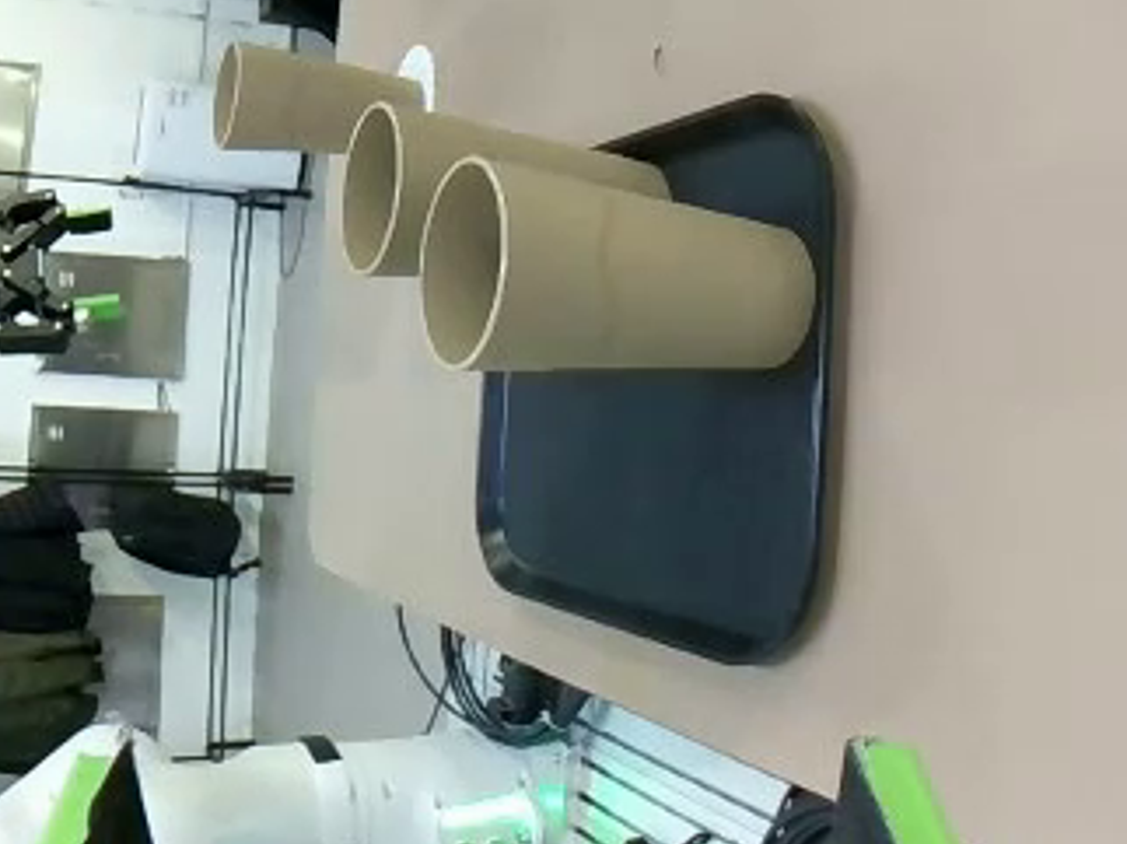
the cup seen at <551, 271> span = 17.1cm
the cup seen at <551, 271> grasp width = 7.1cm
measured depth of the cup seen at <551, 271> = 47.8cm
